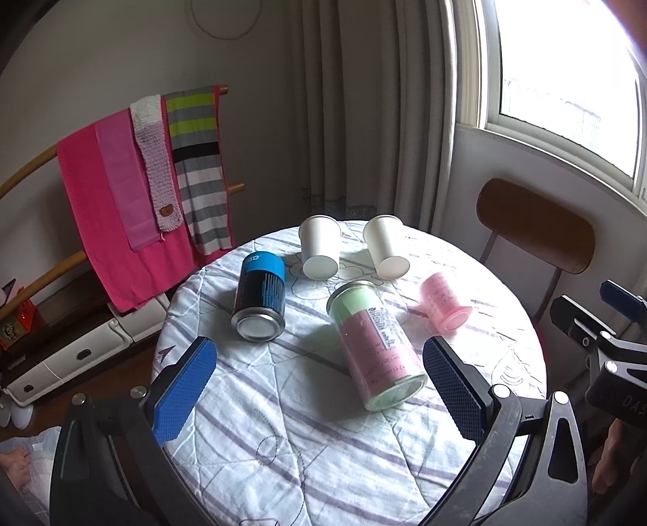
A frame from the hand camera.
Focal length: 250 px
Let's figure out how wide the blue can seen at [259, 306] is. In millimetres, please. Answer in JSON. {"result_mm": 58}
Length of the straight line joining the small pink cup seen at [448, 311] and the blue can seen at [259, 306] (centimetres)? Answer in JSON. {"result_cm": 21.1}
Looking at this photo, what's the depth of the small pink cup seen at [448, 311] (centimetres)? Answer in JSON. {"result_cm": 25.2}
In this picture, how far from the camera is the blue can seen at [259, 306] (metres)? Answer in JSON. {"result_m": 0.259}
